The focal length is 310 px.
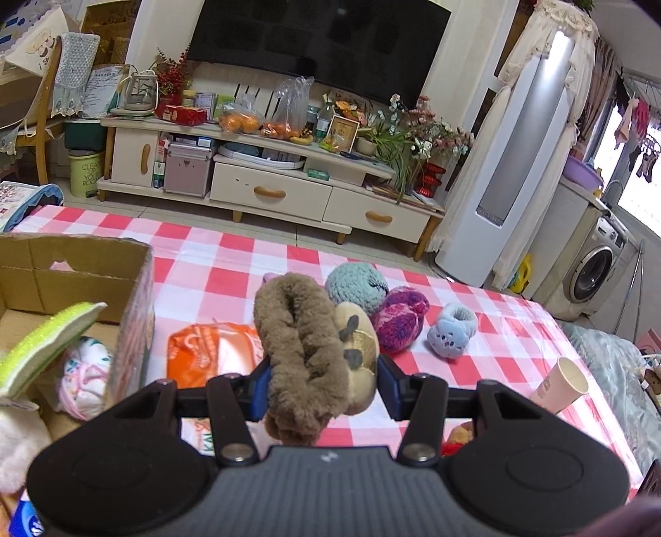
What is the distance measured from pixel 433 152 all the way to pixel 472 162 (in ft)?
0.754

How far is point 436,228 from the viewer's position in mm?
1528

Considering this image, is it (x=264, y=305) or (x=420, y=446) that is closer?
(x=420, y=446)

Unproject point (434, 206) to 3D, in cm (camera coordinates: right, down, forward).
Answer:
(53.3, -42.6, 145.8)

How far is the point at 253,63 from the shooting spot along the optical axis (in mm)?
1128

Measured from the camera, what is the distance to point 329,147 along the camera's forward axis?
1.251 meters

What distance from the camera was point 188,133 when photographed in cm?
107.4

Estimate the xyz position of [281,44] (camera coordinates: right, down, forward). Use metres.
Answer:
(-0.220, -1.142, 1.085)

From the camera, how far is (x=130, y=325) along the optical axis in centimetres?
16.6

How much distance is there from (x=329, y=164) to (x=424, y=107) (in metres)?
0.630

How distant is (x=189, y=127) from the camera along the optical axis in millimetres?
1062

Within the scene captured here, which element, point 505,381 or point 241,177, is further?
point 241,177

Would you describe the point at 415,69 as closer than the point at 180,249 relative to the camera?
No

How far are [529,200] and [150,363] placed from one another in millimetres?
1621

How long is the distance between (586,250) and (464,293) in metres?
1.557

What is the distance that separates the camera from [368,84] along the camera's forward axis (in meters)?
1.254

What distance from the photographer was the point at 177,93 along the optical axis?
3.662ft

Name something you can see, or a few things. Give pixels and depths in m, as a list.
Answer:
- teal knitted ball (356, 287): 0.375 m
- small light blue slipper (452, 331): 0.371 m
- paper cup (559, 384): 0.309 m
- open cardboard box (71, 264): 0.211 m
